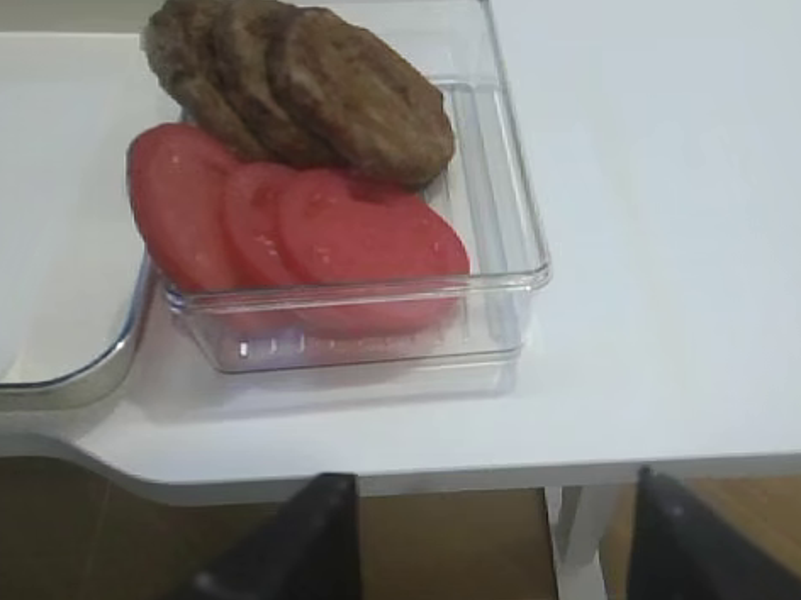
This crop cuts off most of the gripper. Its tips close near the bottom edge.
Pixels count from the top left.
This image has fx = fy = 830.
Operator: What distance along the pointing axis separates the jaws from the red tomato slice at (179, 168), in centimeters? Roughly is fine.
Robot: Approximately 20 centimeters.
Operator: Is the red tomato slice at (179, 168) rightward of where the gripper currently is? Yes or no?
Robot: no
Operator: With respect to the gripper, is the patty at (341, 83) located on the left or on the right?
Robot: Confirmed: left.
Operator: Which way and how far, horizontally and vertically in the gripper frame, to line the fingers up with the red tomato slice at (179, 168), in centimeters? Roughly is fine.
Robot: Go 11 centimeters to the left and 3 centimeters up.
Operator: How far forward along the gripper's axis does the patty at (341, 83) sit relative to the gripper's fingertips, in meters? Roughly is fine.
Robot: Estimated 0.27 meters.
